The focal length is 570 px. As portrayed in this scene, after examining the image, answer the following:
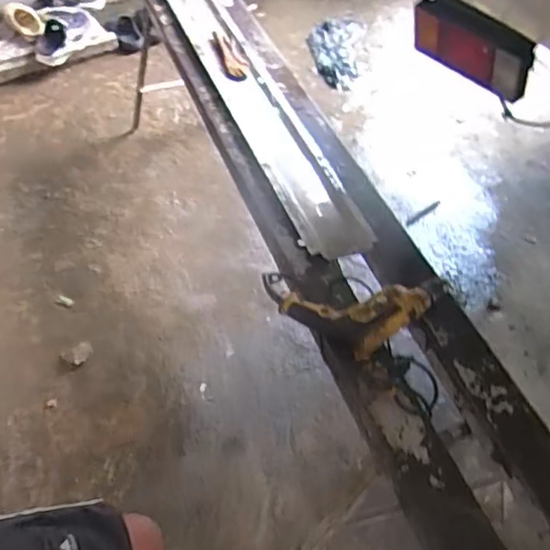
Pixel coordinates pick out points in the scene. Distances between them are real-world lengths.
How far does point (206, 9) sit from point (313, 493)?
1454 millimetres

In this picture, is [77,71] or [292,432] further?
[77,71]

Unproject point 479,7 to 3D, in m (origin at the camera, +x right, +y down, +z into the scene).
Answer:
(0.451, -0.591, 1.260)

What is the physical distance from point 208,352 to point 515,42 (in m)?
1.069

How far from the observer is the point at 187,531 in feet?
4.213

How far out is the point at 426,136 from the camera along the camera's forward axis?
2.247 meters

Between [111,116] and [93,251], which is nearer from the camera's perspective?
[93,251]

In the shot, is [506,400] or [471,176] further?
[471,176]

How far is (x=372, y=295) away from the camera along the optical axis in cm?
101.3

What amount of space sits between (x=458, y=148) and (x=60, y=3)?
172.0 centimetres

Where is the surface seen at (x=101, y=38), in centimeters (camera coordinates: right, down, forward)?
(-71.3, -97.4, 241.9)

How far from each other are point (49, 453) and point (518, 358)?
1.250 metres

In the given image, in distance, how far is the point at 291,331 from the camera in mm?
1603

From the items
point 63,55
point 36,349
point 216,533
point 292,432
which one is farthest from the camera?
point 63,55

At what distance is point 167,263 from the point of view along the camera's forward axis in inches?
70.56

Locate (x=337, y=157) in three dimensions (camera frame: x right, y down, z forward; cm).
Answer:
(14.6, -27.1, 132.5)

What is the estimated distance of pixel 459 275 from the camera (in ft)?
5.804

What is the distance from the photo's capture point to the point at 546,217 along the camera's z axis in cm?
195.5

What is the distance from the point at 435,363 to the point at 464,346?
0.059 metres

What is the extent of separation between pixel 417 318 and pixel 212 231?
3.356 feet

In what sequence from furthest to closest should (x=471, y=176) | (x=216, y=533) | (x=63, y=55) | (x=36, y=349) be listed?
(x=63, y=55) > (x=471, y=176) > (x=36, y=349) > (x=216, y=533)

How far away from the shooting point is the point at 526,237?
6.278 ft

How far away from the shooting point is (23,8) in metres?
2.287
